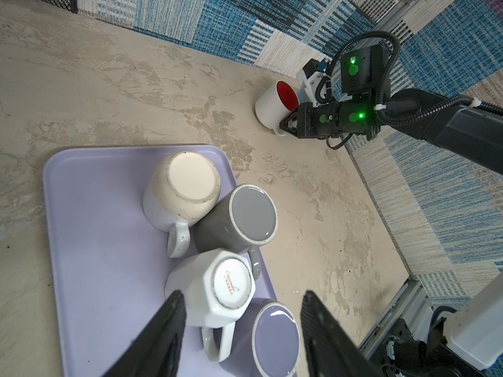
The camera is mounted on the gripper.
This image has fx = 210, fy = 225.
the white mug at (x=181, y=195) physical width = 8 centimetres
